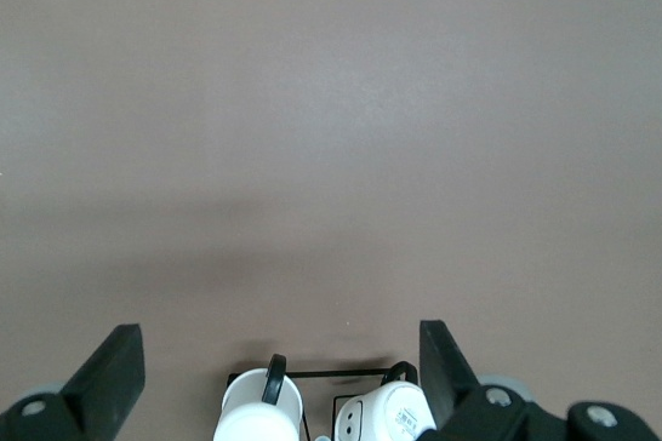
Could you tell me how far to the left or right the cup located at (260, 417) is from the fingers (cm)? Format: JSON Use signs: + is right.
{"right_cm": -3.9}
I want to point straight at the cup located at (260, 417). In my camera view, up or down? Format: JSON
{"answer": "down"}
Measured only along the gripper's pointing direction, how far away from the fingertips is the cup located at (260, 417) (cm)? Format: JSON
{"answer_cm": 26.9}
